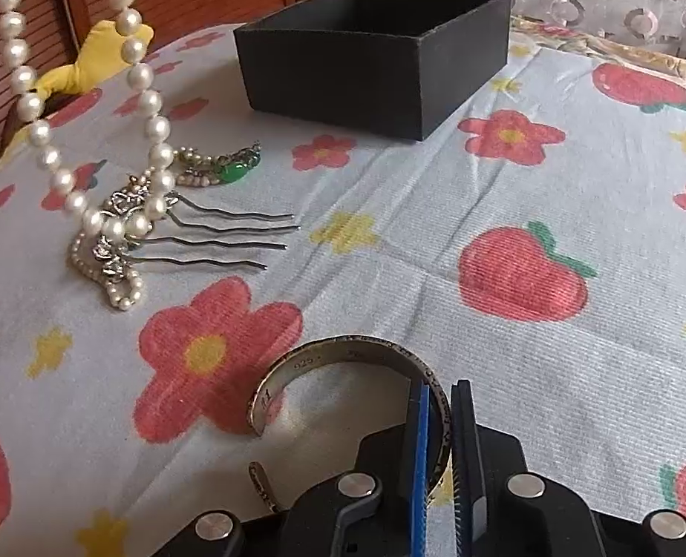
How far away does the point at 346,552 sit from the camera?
2.66 inches

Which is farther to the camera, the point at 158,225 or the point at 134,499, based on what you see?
the point at 158,225

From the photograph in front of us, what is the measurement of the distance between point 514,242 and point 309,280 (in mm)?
80

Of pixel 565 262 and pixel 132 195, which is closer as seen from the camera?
pixel 565 262

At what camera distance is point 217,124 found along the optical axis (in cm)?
27.9

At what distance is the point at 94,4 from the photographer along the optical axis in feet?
2.397

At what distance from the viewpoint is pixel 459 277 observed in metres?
0.160

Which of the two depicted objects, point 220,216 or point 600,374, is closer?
point 600,374

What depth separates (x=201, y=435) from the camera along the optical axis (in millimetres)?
134

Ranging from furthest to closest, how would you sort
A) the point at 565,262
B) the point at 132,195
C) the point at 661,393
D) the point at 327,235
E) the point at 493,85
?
the point at 493,85 → the point at 132,195 → the point at 327,235 → the point at 565,262 → the point at 661,393

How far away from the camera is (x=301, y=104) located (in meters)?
0.254

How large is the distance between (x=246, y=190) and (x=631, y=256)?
0.176 m

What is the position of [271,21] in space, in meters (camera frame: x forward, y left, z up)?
(0.261, 0.054, 0.164)

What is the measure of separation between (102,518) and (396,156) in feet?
0.652

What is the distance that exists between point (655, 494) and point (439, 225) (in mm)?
127

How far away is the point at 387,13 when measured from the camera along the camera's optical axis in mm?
300

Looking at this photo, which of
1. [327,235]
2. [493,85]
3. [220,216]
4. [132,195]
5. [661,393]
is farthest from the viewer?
[493,85]

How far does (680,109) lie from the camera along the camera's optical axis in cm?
23.1

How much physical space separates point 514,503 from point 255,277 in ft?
0.432

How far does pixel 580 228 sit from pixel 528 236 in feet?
0.077

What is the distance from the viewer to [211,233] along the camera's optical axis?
0.200m

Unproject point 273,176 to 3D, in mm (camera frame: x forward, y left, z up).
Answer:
(224, 36, 50)

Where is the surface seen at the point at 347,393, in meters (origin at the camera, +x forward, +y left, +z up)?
(0.136, -0.001, -0.035)
